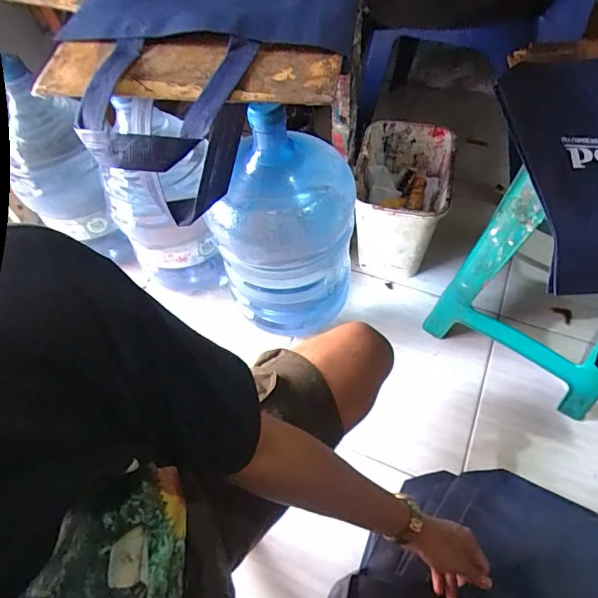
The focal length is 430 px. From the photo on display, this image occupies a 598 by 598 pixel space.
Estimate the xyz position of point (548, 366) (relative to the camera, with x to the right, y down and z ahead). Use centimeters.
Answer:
(45.5, 12.3, 78.1)

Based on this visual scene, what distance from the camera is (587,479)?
75.4 cm

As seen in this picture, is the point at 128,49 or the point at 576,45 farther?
the point at 576,45

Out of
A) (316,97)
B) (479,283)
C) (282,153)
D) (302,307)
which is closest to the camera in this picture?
(316,97)

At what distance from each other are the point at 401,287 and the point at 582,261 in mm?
572

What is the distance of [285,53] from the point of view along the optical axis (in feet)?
1.32

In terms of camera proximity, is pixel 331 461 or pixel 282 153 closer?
pixel 331 461

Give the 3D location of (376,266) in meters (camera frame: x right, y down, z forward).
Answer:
(0.184, -0.078, 1.013)

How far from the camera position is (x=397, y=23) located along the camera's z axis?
91.0 cm

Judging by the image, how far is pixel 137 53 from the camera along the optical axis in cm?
41.7

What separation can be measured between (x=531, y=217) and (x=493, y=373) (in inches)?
14.72

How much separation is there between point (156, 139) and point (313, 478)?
0.36 m

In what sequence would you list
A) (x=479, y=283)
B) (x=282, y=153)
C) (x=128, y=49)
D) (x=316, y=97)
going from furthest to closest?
(x=479, y=283) → (x=282, y=153) → (x=128, y=49) → (x=316, y=97)

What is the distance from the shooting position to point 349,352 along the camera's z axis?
62.5 centimetres

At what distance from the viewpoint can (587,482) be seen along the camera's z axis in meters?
0.75

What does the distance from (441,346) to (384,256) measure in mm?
235

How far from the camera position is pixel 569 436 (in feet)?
2.62

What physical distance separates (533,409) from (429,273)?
36.2 centimetres

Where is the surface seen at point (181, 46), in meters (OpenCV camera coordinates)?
(-0.115, -0.248, 0.420)

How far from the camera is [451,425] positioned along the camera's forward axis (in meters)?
0.82

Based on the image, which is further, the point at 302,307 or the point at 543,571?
the point at 302,307

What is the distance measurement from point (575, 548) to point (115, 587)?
2.057 feet

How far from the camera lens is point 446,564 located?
0.53 m
